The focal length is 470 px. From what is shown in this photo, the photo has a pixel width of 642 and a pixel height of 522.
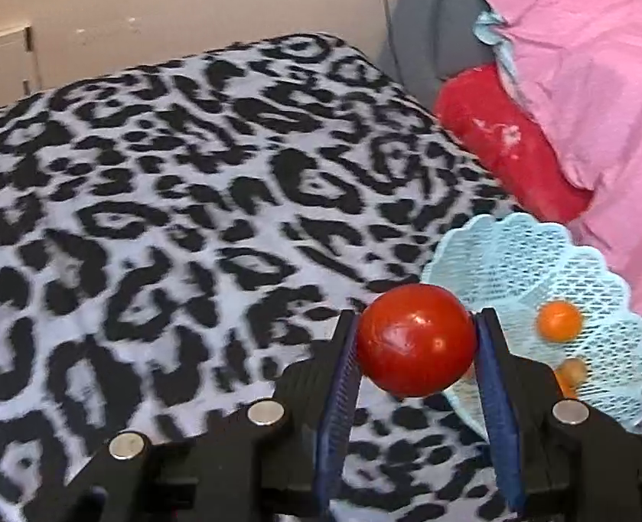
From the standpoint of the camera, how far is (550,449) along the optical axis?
7.0cm

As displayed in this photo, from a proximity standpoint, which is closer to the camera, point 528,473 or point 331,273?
point 528,473

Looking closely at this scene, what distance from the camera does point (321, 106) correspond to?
476mm

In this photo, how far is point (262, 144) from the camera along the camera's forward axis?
430 millimetres

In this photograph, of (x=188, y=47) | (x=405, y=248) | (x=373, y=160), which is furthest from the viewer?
(x=188, y=47)

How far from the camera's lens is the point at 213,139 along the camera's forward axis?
42.1cm

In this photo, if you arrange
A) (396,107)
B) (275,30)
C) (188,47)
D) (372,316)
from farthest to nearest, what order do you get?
(275,30), (188,47), (396,107), (372,316)

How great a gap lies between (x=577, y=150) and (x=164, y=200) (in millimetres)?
1048

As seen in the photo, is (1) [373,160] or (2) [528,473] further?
(1) [373,160]

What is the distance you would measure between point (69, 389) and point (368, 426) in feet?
0.671

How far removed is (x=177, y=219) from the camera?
36.5cm

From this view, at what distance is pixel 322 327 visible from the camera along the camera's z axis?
34.5 cm

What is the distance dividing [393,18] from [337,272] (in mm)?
1308

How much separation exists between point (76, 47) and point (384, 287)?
1046mm

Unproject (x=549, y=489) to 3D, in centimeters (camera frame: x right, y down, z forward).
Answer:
(3.4, 3.8, 6.4)

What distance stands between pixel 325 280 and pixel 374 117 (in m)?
0.212

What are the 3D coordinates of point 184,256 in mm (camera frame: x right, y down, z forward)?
(-104, -1, 348)

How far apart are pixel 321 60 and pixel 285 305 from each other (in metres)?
0.316

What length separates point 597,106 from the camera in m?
0.966

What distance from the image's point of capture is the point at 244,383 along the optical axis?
31.2 cm

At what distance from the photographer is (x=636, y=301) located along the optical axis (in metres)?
0.974

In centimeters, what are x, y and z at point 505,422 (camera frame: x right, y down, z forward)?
(3.2, 3.1, 7.9)

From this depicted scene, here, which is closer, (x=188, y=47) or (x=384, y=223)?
(x=384, y=223)
